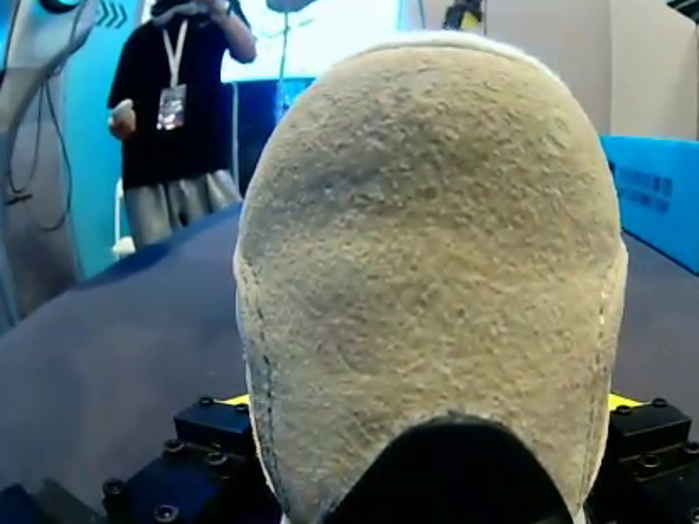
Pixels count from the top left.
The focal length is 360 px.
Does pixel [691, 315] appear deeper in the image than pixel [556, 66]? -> No.
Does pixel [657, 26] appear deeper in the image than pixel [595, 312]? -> Yes.
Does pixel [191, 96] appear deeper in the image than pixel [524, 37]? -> No.
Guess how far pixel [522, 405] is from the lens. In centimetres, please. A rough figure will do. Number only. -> 5
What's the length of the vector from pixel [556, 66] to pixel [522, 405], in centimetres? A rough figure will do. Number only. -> 190
